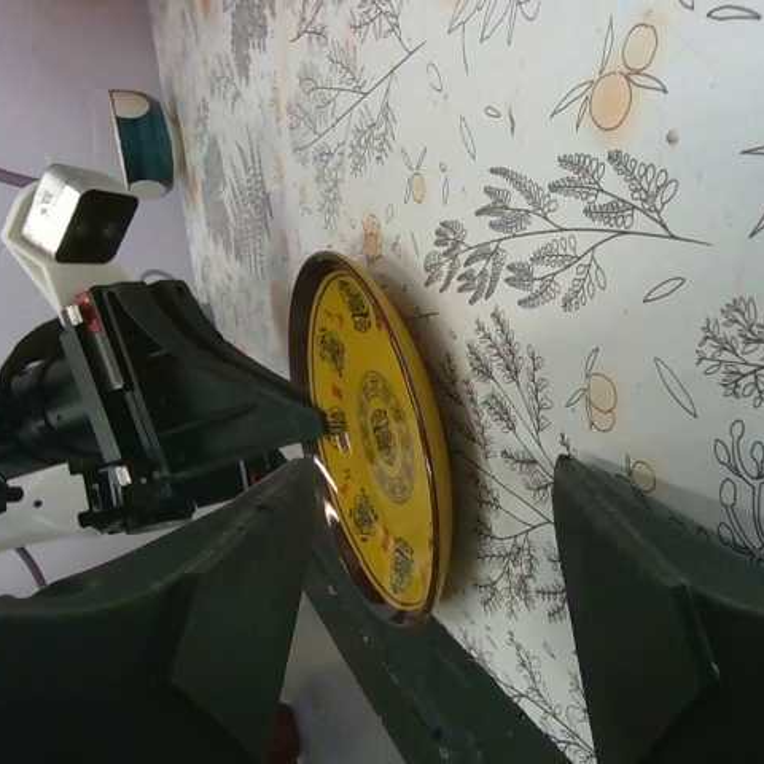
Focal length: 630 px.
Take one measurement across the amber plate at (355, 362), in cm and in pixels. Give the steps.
Actual span ≈ 14.5 cm
Edges: (319, 253), (427, 618)
Span in the image = √((427 - 319)² + (618 - 253)²) = 381 px
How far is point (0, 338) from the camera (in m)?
0.755
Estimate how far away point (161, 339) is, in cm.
29.8
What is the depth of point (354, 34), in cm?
22.1
